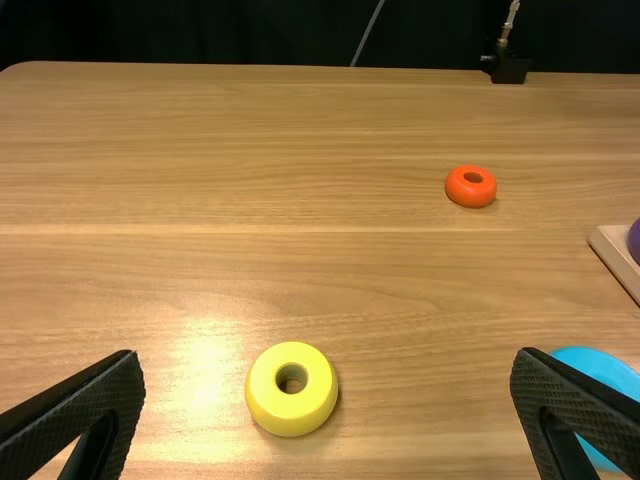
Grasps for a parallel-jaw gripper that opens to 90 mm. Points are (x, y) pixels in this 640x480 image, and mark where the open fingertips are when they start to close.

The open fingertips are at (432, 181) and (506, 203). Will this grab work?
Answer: Yes

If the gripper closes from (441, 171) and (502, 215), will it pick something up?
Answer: Yes

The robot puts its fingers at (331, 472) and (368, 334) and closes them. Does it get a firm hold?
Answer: No

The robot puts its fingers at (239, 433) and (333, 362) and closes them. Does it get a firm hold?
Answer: Yes

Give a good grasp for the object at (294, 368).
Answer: [[226, 402], [356, 390]]

